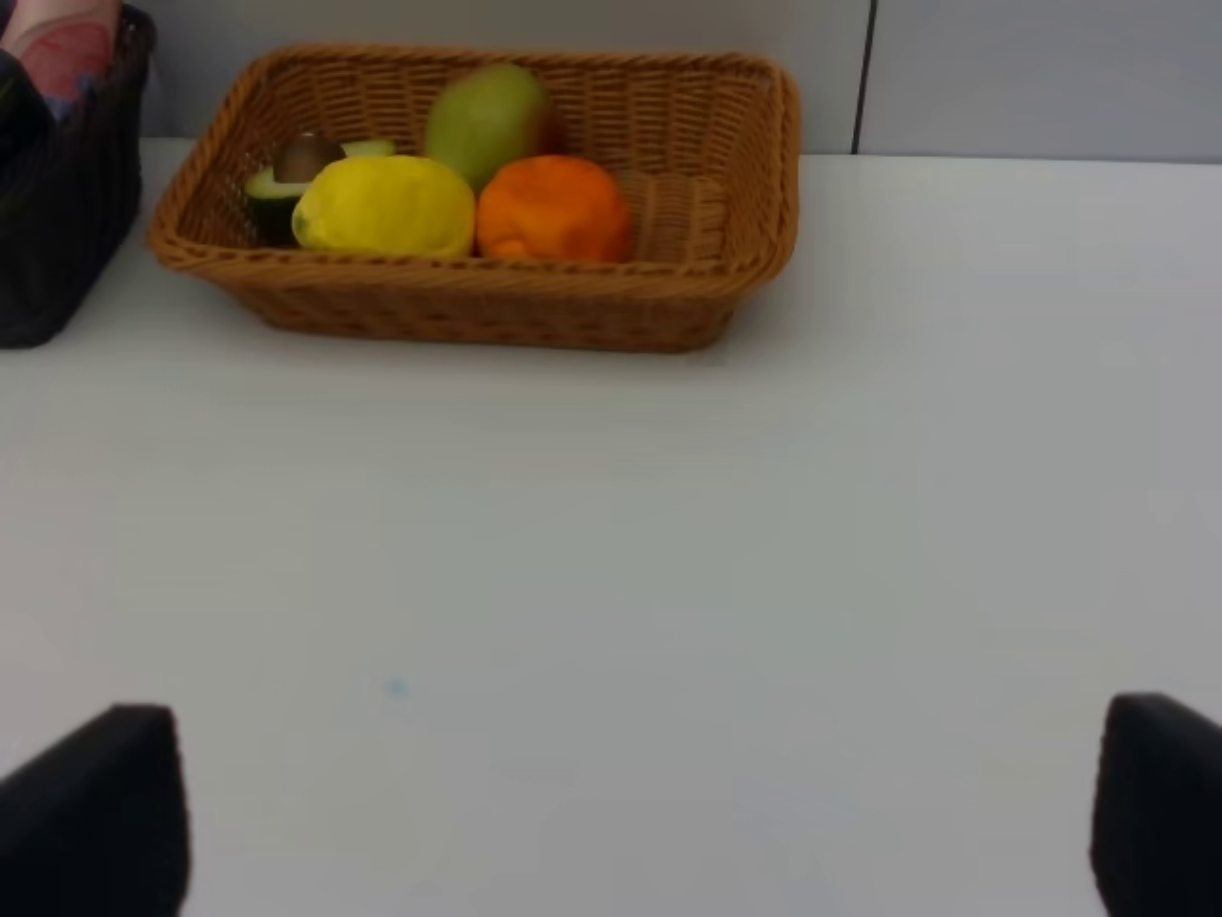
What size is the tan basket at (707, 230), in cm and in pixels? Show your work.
Actual size ≈ 29.7 cm
Edge pixels: (162, 189), (798, 206)
Size in the image = √((798 − 162)² + (206 − 189)²) = 636 px
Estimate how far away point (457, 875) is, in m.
0.385
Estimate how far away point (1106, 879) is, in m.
0.118
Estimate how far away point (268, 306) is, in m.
0.551
